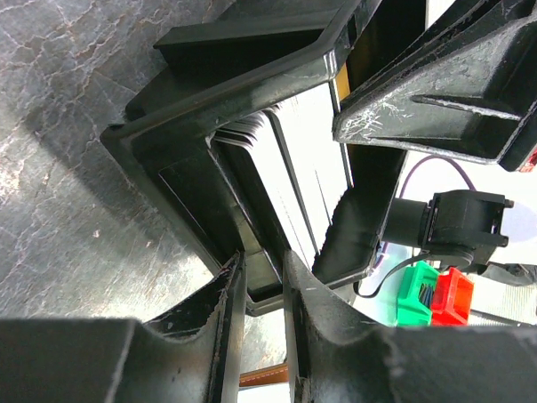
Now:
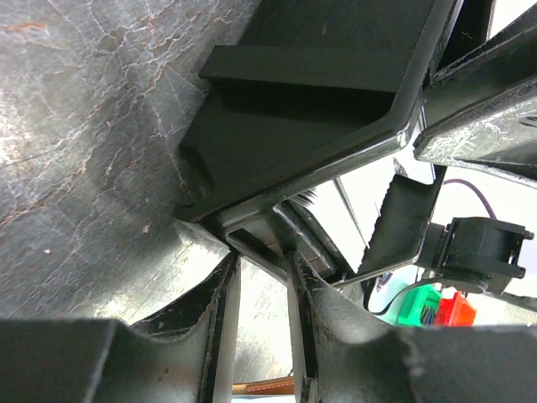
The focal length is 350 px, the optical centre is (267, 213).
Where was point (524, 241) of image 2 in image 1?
[505, 210]
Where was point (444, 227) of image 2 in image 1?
[427, 203]
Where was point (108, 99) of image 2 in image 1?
[33, 109]
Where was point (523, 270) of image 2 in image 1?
[506, 238]
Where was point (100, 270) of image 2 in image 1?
[51, 279]
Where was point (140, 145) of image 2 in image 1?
[77, 152]
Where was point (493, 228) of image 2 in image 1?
[474, 199]
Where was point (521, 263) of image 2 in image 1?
[504, 232]
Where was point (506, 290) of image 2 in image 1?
[491, 260]
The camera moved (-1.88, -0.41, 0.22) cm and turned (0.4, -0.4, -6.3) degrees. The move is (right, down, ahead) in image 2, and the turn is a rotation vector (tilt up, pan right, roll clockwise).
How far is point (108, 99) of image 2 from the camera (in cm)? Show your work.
Same point in image 1: (33, 109)
Lens distortion: small
Corrected for the turn = (33, 109) rotated by (-0.4, 0.4, 6.3) degrees = (50, 87)
Shift in x = 50 - 108 = -58 px
Pixels from centre = 50 - 267 = -217 px
Depth = (focal length × move right - pixels from centre × move ahead) / shift = (350 × (-1.88) - (-217) × 0.22) / (-58) = (-658 - (-47.74)) / (-58) = -610.26 / (-58) = 10.5 cm
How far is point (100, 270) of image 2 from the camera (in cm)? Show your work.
Same point in image 1: (51, 279)
Lens distortion: small
Corrected for the turn = (51, 279) rotated by (-0.4, 0.4, 6.3) degrees = (48, 257)
Shift in x = 48 - 100 = -52 px
Pixels from centre = 48 - 267 = -219 px
Depth = (focal length × move right - pixels from centre × move ahead) / shift = (350 × (-1.88) - (-219) × 0.22) / (-52) = (-658 - (-48.18)) / (-52) = -609.82 / (-52) = 11.7 cm
